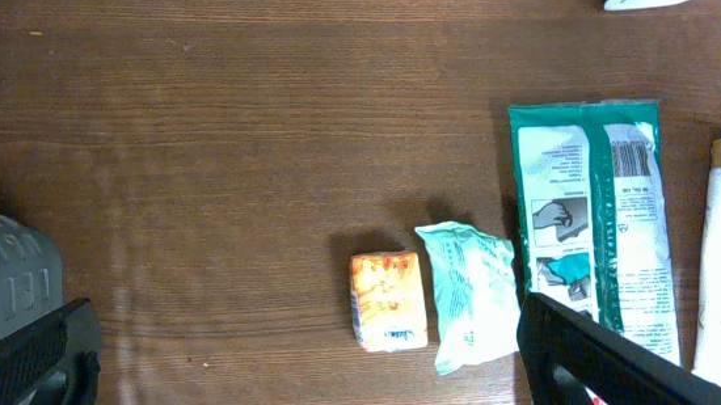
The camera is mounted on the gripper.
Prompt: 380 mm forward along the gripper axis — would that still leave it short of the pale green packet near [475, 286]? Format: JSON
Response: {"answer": false}

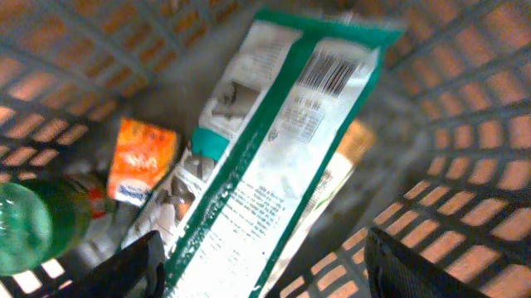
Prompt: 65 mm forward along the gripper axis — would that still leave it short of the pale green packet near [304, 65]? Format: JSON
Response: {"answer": true}

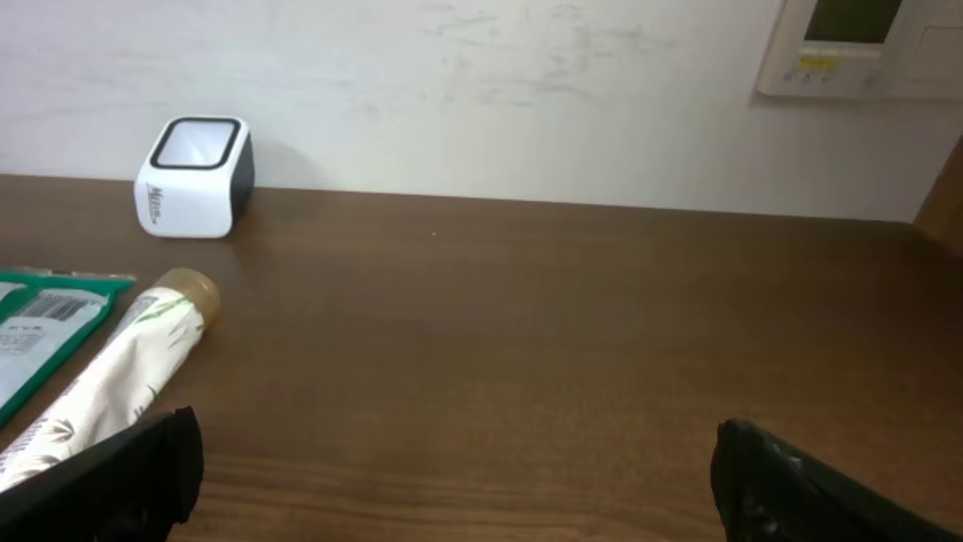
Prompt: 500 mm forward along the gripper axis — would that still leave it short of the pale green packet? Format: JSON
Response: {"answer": false}

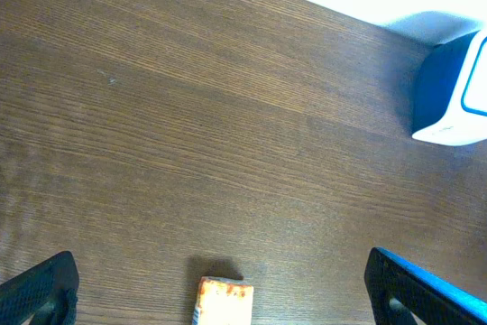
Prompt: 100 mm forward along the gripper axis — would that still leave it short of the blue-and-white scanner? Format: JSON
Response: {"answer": true}

